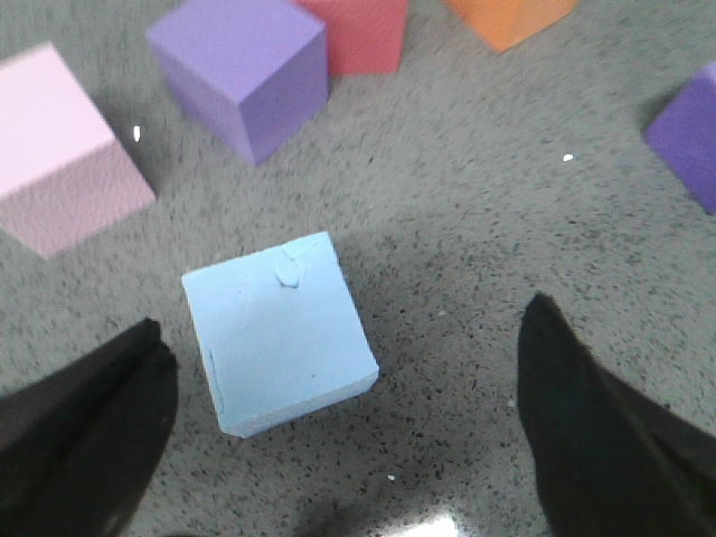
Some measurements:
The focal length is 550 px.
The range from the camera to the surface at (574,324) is twenty-seven centimetres.
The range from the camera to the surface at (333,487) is twenty-four centimetres.
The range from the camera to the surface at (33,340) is twenty-six centimetres.
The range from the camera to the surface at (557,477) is nine centimetres.
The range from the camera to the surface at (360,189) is thirty centimetres.
